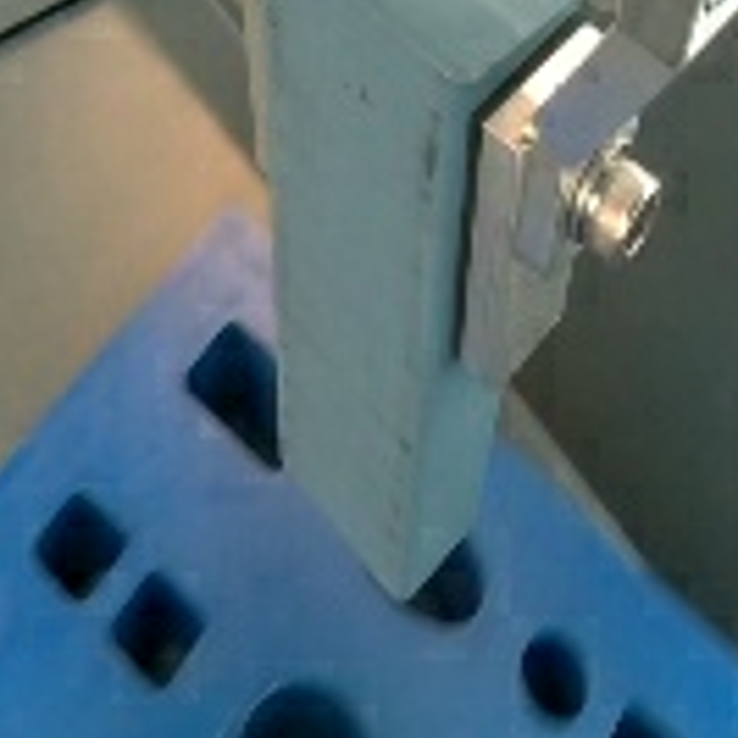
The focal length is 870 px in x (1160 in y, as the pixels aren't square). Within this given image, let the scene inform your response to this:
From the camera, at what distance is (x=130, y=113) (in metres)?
0.410

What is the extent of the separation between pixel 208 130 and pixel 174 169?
0.024 meters

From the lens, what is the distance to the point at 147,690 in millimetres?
254

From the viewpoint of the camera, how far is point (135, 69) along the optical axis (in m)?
0.422

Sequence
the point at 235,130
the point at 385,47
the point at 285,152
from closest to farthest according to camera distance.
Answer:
the point at 385,47, the point at 285,152, the point at 235,130

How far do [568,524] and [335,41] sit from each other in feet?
0.675

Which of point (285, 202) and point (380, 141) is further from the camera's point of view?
point (285, 202)

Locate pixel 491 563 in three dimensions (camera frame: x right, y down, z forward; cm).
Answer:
(4.0, 4.8, 28.6)

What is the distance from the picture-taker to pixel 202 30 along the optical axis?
17.26 inches

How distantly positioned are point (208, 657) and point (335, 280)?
0.145m

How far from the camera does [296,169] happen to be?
139mm

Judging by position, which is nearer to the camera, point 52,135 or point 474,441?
point 474,441

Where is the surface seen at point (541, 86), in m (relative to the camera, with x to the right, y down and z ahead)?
(0.021, -0.026, 0.106)

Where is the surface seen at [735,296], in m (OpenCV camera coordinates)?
(0.126, -0.019, 0.299)

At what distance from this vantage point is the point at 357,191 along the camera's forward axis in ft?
0.426

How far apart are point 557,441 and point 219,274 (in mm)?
150

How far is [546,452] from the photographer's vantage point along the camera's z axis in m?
0.365

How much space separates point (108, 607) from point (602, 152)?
0.207m

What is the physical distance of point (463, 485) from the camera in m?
0.174

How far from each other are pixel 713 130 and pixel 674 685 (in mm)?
138

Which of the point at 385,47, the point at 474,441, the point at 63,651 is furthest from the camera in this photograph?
the point at 63,651

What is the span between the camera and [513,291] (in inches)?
4.72

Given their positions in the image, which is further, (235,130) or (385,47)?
(235,130)
